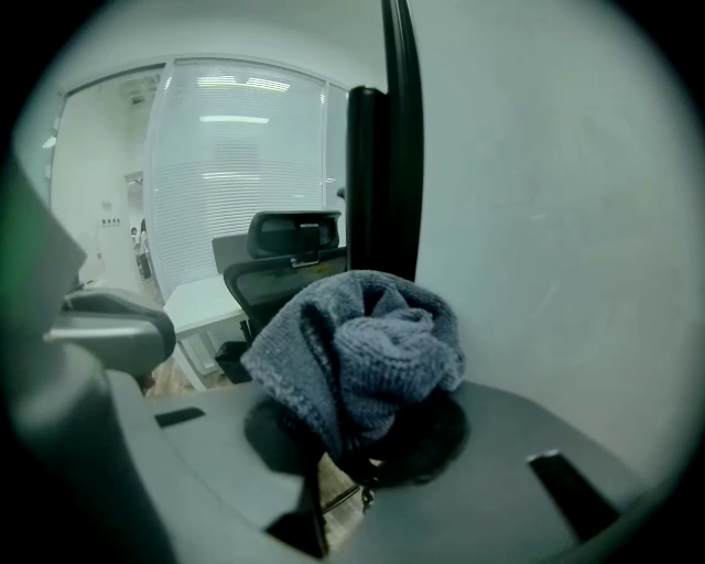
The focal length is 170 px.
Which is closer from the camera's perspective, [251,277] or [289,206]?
[251,277]

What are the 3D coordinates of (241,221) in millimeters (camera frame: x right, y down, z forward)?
(-806, -412, 984)

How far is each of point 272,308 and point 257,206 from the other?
2.797ft

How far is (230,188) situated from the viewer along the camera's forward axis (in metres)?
0.87

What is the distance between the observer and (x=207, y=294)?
0.74 meters

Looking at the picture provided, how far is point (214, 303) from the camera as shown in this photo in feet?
2.20

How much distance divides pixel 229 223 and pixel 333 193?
87.0 centimetres

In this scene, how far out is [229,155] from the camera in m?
0.78

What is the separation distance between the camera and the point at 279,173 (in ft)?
3.39

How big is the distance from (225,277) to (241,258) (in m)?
0.76

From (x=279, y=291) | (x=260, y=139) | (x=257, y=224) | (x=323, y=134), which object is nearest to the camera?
(x=257, y=224)

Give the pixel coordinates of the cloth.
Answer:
(364, 353)

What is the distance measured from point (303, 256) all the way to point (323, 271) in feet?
0.42

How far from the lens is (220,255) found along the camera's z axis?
3.121ft

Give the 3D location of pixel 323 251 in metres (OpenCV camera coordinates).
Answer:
(-0.117, -0.100, 0.554)

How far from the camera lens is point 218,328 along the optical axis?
568 mm

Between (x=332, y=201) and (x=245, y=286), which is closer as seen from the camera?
(x=245, y=286)

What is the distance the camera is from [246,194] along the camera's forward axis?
944 millimetres
